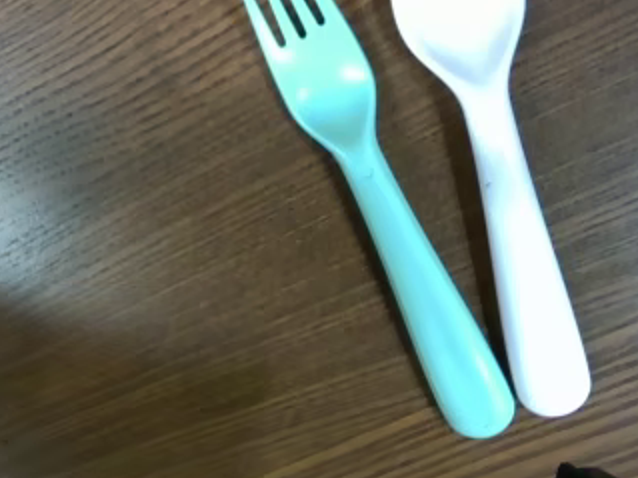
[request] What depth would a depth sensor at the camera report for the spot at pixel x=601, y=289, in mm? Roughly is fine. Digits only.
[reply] 202
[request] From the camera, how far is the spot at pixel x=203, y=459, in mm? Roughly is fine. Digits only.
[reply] 229
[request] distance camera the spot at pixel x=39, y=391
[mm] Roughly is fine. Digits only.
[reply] 226
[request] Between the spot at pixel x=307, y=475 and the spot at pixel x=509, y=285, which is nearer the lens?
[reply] spot at pixel x=509, y=285
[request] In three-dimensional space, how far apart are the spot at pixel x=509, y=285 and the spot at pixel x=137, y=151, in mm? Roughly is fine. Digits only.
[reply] 119
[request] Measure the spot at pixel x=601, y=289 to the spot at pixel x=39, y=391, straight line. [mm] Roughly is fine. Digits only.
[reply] 191
